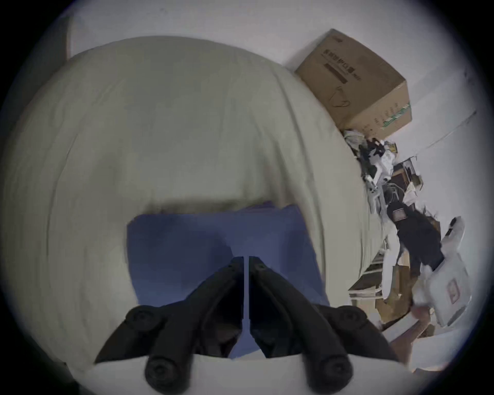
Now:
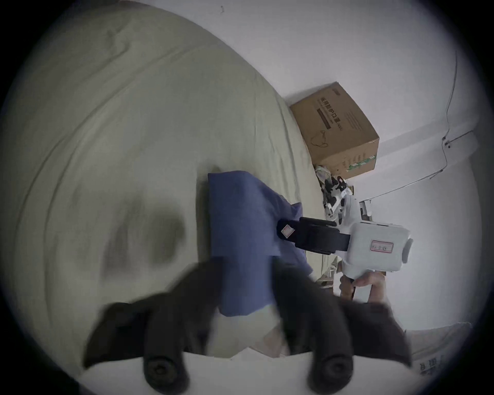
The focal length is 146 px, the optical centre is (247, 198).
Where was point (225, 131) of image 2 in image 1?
[164, 149]
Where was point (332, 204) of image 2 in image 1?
[372, 176]
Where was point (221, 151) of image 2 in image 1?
[155, 181]
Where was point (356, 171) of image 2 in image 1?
[393, 126]
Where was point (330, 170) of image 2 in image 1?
[362, 132]
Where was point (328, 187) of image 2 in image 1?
[365, 153]
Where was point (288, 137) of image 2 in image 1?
[291, 108]
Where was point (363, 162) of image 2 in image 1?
[398, 114]
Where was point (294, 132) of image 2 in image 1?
[303, 98]
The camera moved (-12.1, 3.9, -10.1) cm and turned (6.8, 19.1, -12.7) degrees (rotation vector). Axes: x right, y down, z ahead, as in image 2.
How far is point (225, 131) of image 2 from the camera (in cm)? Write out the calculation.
In image 1: (164, 149)
Lens distortion: too large to triangulate
Depth ~ 24.8 cm
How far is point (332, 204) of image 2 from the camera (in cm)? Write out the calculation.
In image 1: (372, 176)
Lens distortion: too large to triangulate
Depth ~ 79.7 cm
